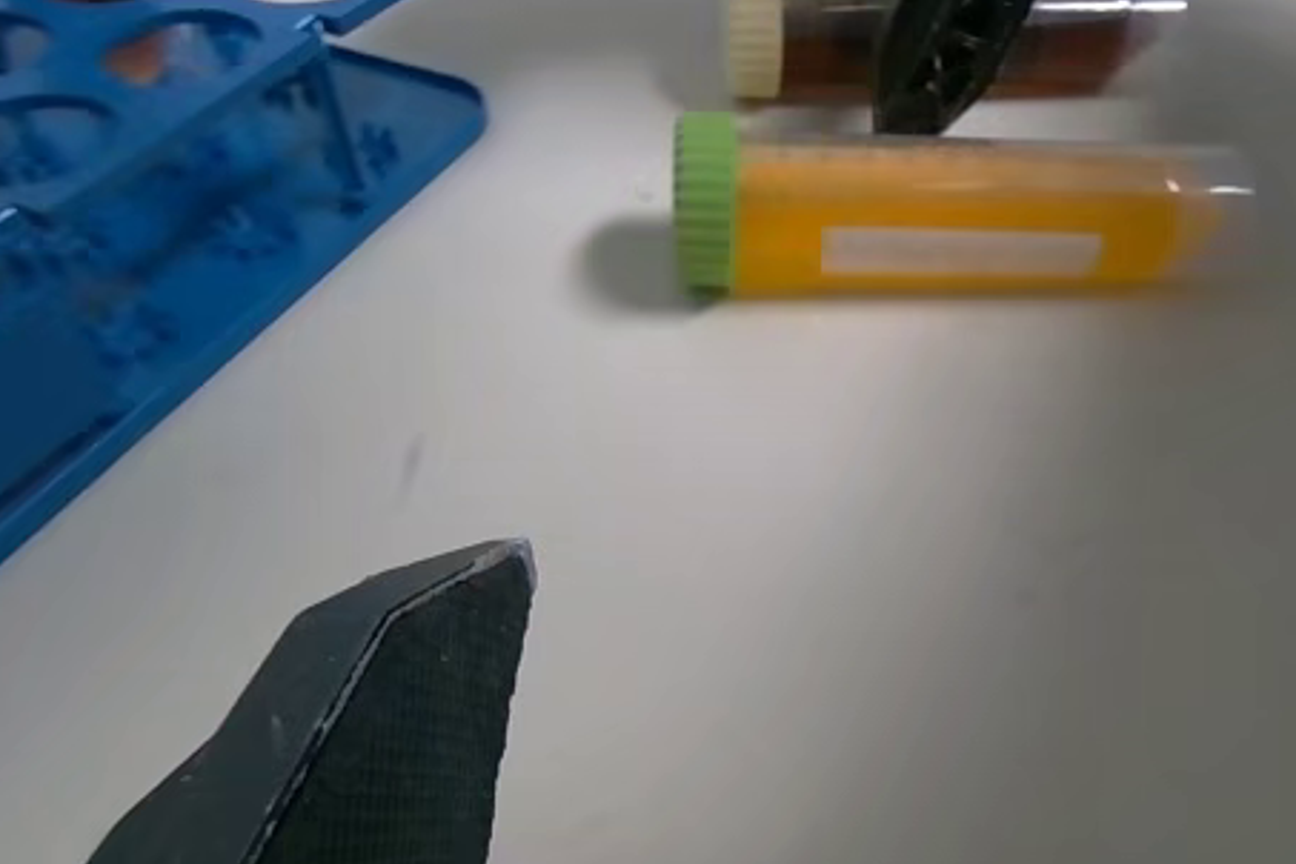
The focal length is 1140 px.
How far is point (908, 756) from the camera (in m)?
0.165
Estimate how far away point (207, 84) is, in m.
0.205
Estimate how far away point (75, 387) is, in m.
0.191
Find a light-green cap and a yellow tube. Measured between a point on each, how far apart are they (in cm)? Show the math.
Light-green cap: pixel (702, 135), depth ≈ 22.0 cm
Yellow tube: pixel (779, 218), depth ≈ 22.5 cm
Difference in the image plane ≈ 2.1 cm
Depth difference = 22.5 - 22.0 = 0.5 cm
Distance = √(difference in the image plane² + depth difference²) = √(2.1² + 0.5²) = 2.2 cm
